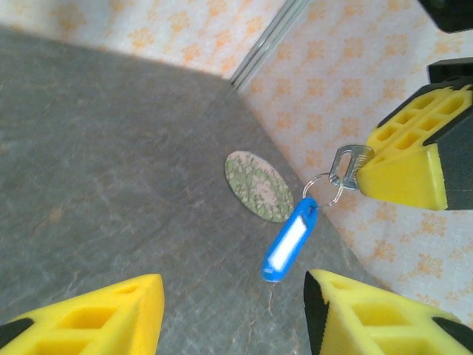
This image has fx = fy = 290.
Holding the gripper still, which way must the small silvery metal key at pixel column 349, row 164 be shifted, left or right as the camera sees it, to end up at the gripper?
Left.
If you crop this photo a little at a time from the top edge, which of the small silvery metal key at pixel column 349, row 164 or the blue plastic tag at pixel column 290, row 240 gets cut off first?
The small silvery metal key.
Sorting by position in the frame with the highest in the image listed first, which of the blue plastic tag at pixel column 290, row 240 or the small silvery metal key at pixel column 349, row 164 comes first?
The small silvery metal key.
